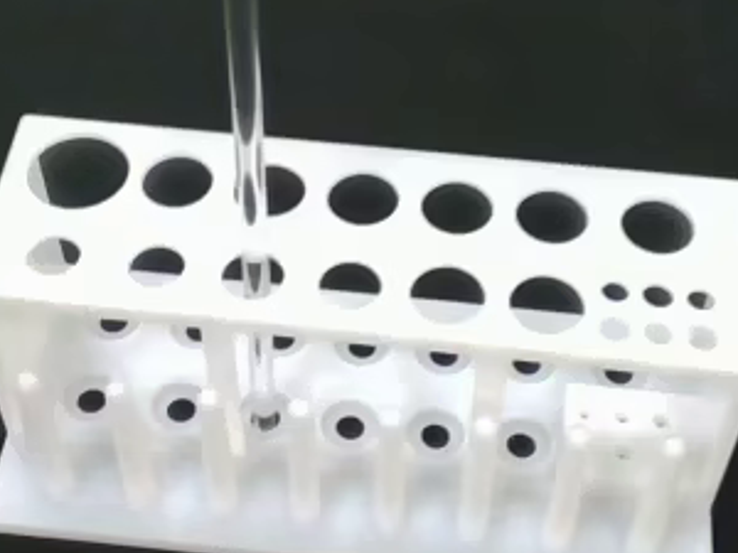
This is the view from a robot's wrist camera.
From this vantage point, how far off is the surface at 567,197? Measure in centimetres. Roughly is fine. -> 45 cm from the camera.
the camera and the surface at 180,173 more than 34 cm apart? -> Yes
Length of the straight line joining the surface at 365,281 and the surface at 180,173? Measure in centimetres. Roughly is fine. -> They're about 7 cm apart.
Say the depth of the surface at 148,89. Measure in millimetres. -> Roughly 595 mm.
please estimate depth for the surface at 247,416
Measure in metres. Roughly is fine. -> Looks like 0.50 m.
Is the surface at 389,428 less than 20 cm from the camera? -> No
